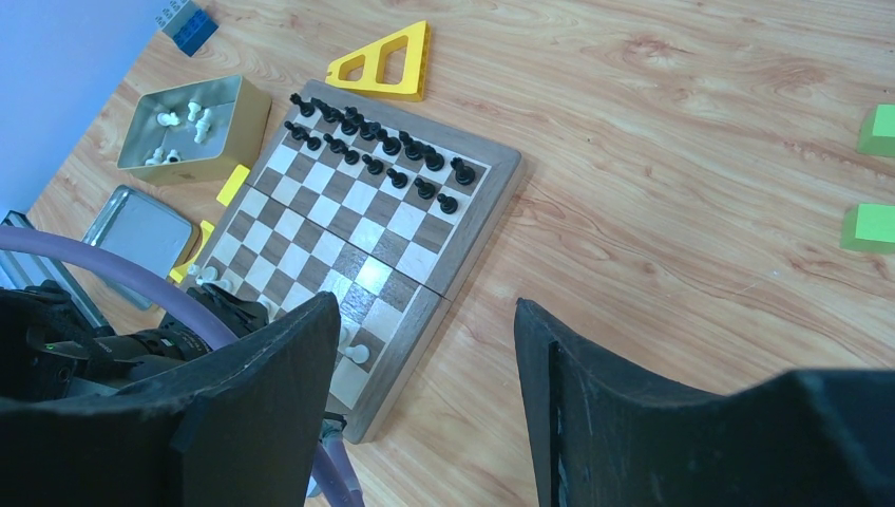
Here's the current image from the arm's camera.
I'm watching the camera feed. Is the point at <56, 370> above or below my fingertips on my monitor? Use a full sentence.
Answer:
The point at <56, 370> appears below the fingertips in the photo.
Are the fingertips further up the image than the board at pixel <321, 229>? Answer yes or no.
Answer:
No.
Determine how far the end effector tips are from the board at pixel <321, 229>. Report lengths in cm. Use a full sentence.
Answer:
The distance separating the board from the fingertips is 32.7 centimetres.
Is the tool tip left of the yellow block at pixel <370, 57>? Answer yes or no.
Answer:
No.
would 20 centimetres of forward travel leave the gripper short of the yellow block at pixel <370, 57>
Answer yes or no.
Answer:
Yes.
